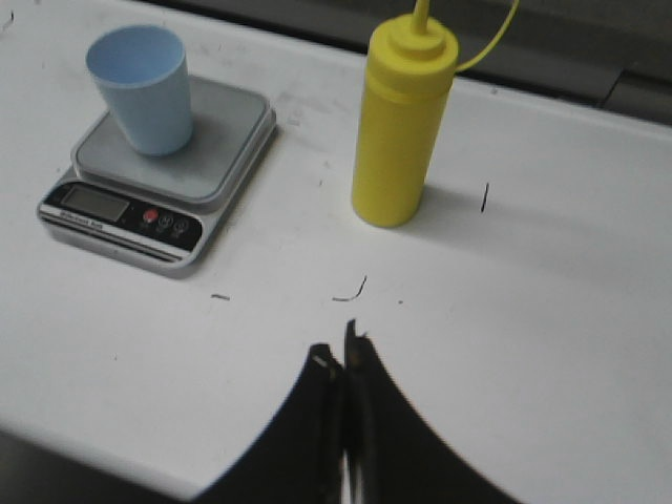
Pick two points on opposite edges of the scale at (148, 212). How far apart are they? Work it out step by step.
Physical span: about 15.0 cm
Edge pixels: (92, 127), (229, 209)
Span in the image = sqrt((229 - 92)^2 + (209 - 127)^2) = 160 px
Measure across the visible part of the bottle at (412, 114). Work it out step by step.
Physical span: about 5.7 cm
Edge pixels: (361, 106), (440, 119)
Span in the image = sqrt((440 - 361)^2 + (119 - 106)^2) = 80 px
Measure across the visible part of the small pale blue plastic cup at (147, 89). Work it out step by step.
Physical span: about 6.8 cm
Edge pixels: (109, 108), (186, 70)
Span in the image = sqrt((186 - 109)^2 + (108 - 70)^2) = 86 px
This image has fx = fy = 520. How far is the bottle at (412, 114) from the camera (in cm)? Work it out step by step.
Distance from the camera = focal length * physical span / span in the image = 520 * 5.7 / 80 = 37.0 cm
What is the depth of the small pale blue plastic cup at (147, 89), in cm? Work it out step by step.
Distance from the camera = focal length * physical span / span in the image = 520 * 6.8 / 86 = 41.1 cm
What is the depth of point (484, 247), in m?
0.461
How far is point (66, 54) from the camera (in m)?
0.594
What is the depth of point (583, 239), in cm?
47.0
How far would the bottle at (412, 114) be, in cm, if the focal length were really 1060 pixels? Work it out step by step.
Distance from the camera = focal length * physical span / span in the image = 1060 * 5.7 / 80 = 75.5 cm
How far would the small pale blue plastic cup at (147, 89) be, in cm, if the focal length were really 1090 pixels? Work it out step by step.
Distance from the camera = focal length * physical span / span in the image = 1090 * 6.8 / 86 = 86.2 cm
